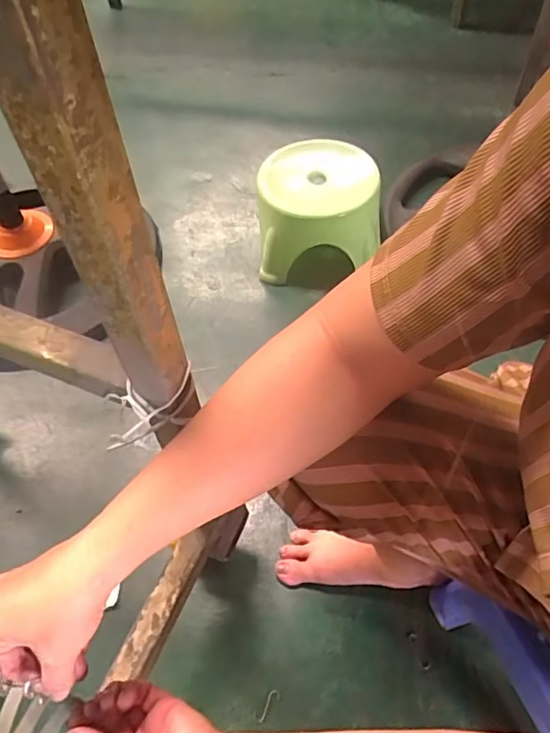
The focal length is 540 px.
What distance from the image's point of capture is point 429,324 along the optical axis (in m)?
0.29

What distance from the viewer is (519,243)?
0.807 ft

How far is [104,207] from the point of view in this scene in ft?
0.76

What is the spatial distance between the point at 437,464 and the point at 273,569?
0.38 meters

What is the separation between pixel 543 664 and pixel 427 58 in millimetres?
1361

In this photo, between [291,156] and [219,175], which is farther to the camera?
[219,175]

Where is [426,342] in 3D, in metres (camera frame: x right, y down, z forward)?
(0.083, -0.013, 0.297)

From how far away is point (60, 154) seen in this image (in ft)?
0.67

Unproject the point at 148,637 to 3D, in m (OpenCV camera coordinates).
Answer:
(-0.122, 0.262, 0.521)

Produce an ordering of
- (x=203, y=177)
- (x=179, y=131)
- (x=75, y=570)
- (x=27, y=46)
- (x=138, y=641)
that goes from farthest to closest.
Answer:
(x=179, y=131)
(x=203, y=177)
(x=138, y=641)
(x=75, y=570)
(x=27, y=46)

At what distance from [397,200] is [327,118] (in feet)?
1.10

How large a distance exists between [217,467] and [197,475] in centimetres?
1.3

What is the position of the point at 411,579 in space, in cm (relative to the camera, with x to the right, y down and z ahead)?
(16.6, 25.8, 65.4)

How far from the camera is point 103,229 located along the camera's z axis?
0.774ft

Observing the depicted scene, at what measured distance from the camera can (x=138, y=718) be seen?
38.4 centimetres

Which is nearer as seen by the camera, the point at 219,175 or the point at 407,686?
the point at 407,686

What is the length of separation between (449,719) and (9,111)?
71.6cm

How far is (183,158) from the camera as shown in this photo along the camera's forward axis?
4.089ft

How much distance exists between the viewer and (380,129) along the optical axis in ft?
4.13

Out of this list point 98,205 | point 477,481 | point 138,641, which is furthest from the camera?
point 138,641

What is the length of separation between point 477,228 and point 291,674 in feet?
1.93

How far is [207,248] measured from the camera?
1.05 metres

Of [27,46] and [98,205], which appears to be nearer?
[27,46]
